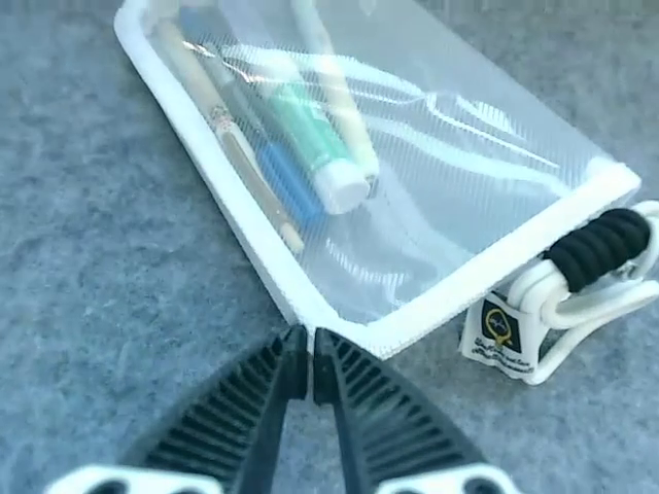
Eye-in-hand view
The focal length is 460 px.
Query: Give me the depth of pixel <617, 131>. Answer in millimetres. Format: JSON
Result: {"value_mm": 221}
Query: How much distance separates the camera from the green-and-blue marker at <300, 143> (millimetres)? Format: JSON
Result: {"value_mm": 177}
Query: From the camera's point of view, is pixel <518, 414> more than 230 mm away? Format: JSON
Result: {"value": false}
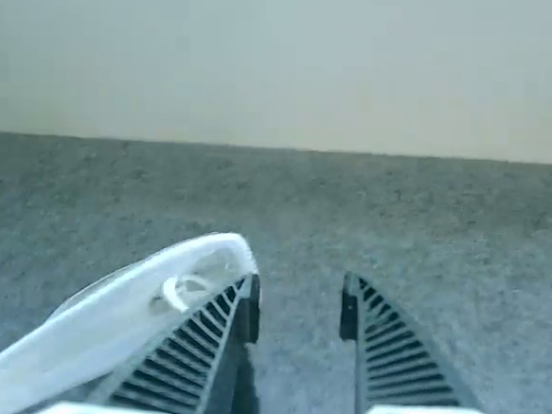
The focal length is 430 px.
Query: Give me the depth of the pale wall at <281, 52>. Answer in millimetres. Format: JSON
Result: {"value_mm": 396}
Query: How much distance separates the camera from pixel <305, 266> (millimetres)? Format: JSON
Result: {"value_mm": 335}
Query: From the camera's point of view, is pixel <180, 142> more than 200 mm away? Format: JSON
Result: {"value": true}
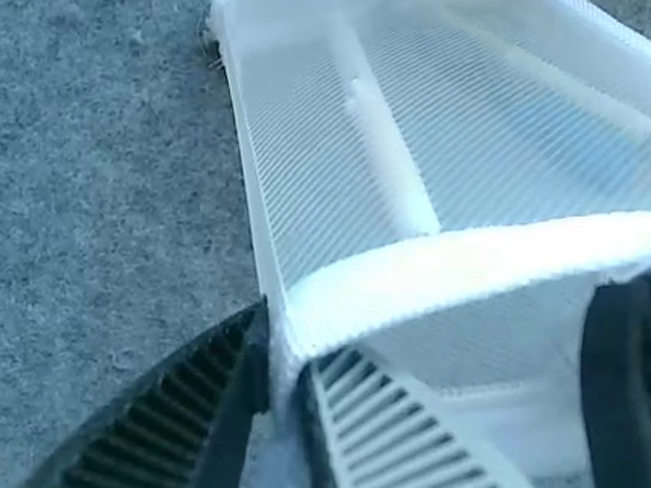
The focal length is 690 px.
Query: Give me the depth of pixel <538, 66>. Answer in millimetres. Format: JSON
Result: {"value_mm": 254}
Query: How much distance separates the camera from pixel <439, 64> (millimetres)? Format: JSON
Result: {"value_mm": 245}
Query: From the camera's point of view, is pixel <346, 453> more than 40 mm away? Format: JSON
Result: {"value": true}
